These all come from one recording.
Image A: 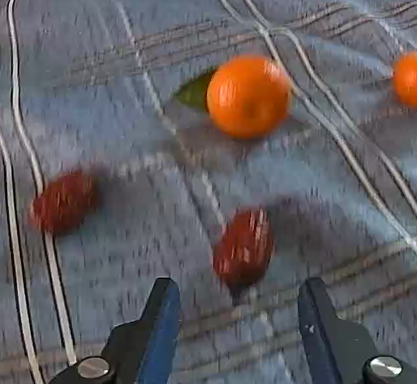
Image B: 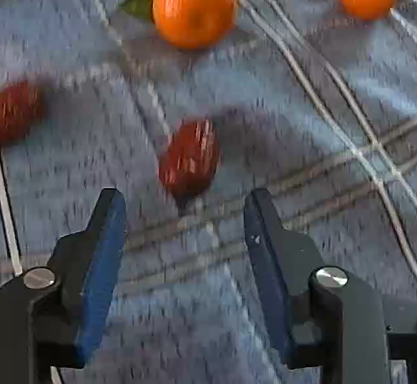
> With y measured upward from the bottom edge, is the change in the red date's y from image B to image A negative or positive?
negative
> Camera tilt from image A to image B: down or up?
down
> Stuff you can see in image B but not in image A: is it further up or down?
down
